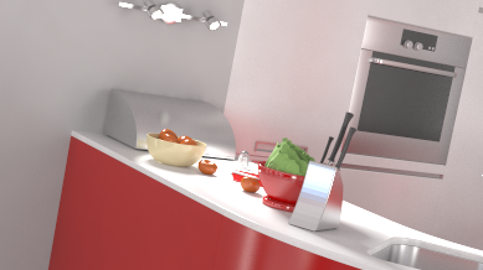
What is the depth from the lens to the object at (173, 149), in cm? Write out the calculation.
Edges: (146, 145), (203, 154)
True size parallel to the image plane ≈ 19.5 cm
Size in pixels = √((203 - 146)² + (154 - 145)²) = 58 px
Focal length ≈ 1100 px
Distance from the camera = focal length · true size / size in pixels = 1100 · 19.5 / 58 = 369.8 cm
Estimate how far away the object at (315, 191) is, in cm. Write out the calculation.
Edges: (329, 165), (311, 230)
True size parallel to the image plane ≈ 18.8 cm
Size in pixels = √((329 - 311)² + (230 - 165)²) = 67 px
Distance from the camera = focal length · true size / size in pixels = 1100 · 18.8 / 67 = 308.7 cm
